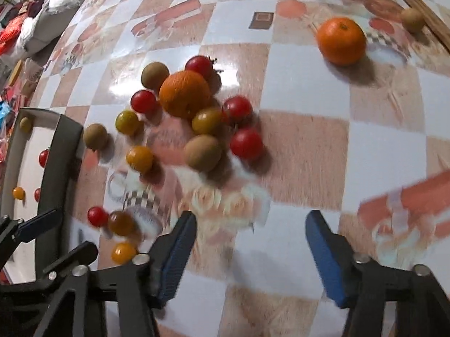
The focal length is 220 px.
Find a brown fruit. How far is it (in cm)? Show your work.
Pixel: (202, 151)
Endpoints: (192, 168), (213, 136)
Size in the image = √((213 − 192)² + (168 − 136)²) = 38 px
True size ≈ 2.5 cm
Distance = focal length × true size / size in the image = 220 × 2.5 / 38 = 14.5 cm
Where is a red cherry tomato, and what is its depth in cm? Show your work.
Pixel: (246, 145)
Endpoints: (241, 128), (250, 160)
Size in the image = √((250 − 241)² + (160 − 128)²) = 33 px
True size ≈ 2.1 cm
Distance = focal length × true size / size in the image = 220 × 2.1 / 33 = 14.0 cm
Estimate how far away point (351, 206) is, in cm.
13.3
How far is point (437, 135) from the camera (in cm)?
12.7
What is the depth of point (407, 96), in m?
0.138
